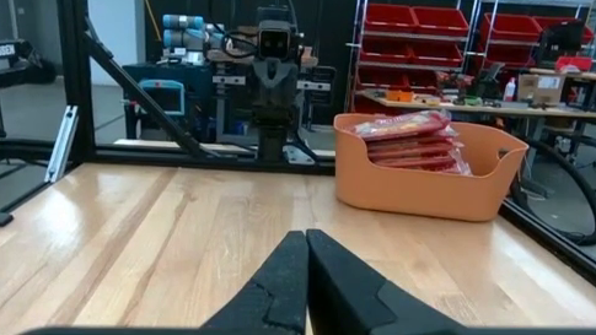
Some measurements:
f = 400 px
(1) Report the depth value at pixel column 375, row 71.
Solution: 154.9 inches
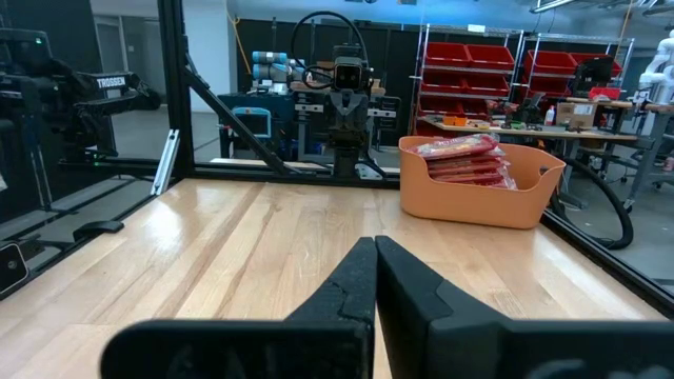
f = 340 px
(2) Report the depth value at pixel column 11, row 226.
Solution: 83.8 inches
